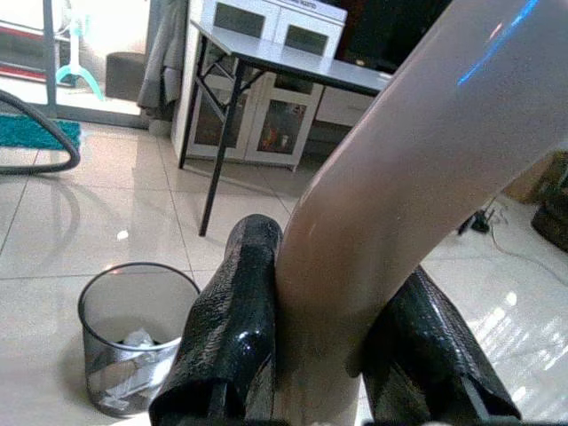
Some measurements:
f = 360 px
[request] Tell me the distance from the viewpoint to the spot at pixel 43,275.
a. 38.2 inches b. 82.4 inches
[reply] a
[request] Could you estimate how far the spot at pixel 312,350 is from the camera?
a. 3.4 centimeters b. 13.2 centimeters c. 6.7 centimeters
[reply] c
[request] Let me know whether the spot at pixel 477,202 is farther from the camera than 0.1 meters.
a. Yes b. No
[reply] b
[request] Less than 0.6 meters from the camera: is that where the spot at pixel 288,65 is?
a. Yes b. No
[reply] b
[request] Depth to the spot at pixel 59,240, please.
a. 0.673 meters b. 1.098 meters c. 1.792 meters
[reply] b
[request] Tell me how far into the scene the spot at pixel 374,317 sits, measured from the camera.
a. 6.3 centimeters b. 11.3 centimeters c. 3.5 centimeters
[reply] a
